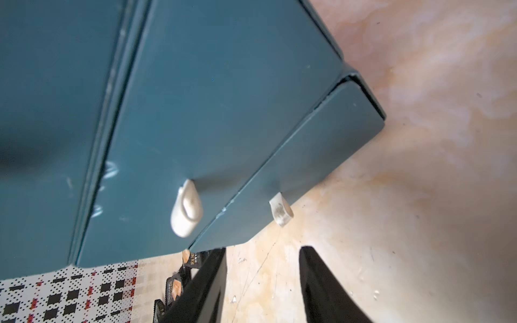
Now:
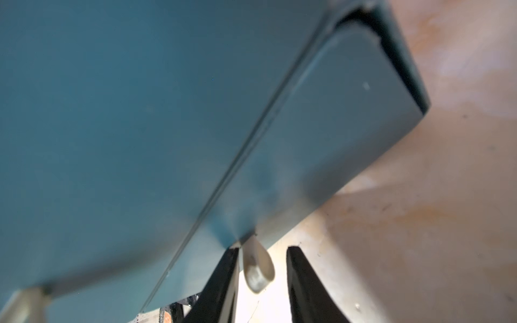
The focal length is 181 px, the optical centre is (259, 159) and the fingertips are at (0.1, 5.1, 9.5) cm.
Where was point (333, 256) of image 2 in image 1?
[326, 210]
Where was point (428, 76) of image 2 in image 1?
[385, 99]
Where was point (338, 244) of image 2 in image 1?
[331, 202]
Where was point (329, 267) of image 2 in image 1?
[323, 218]
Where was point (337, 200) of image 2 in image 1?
[332, 174]
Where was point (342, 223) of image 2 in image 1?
[334, 188]
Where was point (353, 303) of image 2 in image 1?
[339, 238]
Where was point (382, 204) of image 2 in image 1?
[359, 174]
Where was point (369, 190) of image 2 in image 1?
[352, 167]
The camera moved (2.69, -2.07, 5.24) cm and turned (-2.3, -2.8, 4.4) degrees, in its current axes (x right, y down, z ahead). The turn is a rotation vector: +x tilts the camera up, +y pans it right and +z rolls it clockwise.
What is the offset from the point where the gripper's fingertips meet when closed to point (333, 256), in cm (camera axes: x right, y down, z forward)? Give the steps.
Same point in image 1: (326, 210)
Lens distortion: small
With the camera's turn undone = (326, 210) rotated by (2.3, 2.8, -4.4) degrees = (339, 198)
Disparity in y = 198 − 256 = -58 px
Pixels from centre = 198 − 159 = 39 px
Depth = (focal length × move down − pixels from centre × move ahead) ÷ disparity = (181 × (-2.07) − 39 × 5.24) ÷ (-58) = (-374.67 − 204.36) ÷ (-58) = -579.03 ÷ (-58) = 10.0 cm
Right of the camera ≈ 4.1 cm
Down from the camera ≈ 5.0 cm
From the fingertips = (right, down, depth) − fingertips = (4.1, 5.0, 10.0) − (0.1, 5.1, 9.5) = (4.0, -0.1, 0.5) cm
Is that point where the fingertips would close? maybe
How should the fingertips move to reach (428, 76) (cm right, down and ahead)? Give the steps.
Same point in image 1: (385, 99)
Lens distortion: small
With the camera's turn undone = (385, 99) rotated by (2.3, 2.8, -4.4) degrees = (395, 78)
Disparity in x = 395 − 428 = -33 px
Pixels from centre = 395 − 259 = 136 px
Depth = (focal length × move right − pixels from centre × move ahead) ÷ disparity = (181 × 2.69 − 136 × 5.24) ÷ (-33) = (486.89 − 712.64) ÷ (-33) = -225.75 ÷ (-33) = 6.8 cm
Right of the camera ≈ 6.4 cm
Down from the camera ≈ -2.9 cm
From the fingertips = (right, down, depth) − fingertips = (6.4, -2.9, 6.8) − (0.1, 5.1, 9.5) = (6.3, -8.0, -2.7) cm
Is that point where the fingertips would close? no
